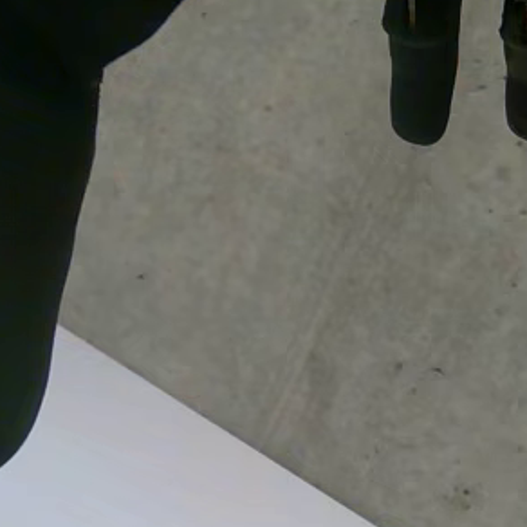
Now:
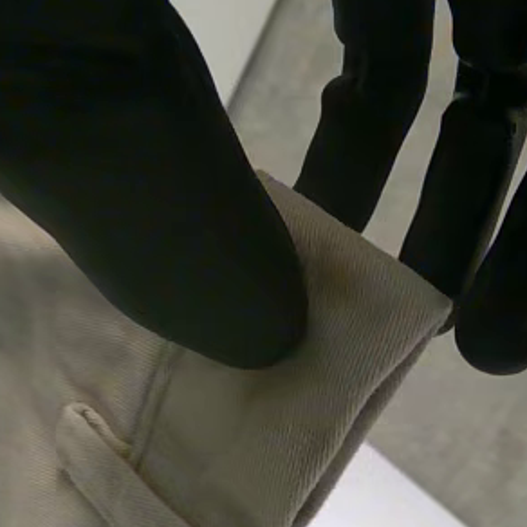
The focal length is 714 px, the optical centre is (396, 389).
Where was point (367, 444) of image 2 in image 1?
[167, 395]
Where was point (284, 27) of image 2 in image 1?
out of view
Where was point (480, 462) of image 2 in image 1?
[293, 395]
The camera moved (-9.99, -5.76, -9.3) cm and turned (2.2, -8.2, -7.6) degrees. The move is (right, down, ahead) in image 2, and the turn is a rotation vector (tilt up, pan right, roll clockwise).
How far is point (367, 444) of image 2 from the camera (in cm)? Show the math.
Match in image 1: (167, 395)
Lens distortion: small
Corrected for the turn = (167, 395) rotated by (-2.2, 8.2, 7.6) degrees = (275, 399)
Disparity in x = 275 - 367 = -92 px
Pixels from centre = 275 - 396 = -121 px
Depth = (focal length * move right - pixels from centre * move ahead) / disparity = (714 * (-9.99) - (-121) * (-9.3)) / (-92) = (-7132.86 - 1125.3) / (-92) = -8258.16 / (-92) = 89.8 cm
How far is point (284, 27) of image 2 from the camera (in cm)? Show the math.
Match in image 1: out of view, so can't triangulate
Depth ≈ 95.8 cm
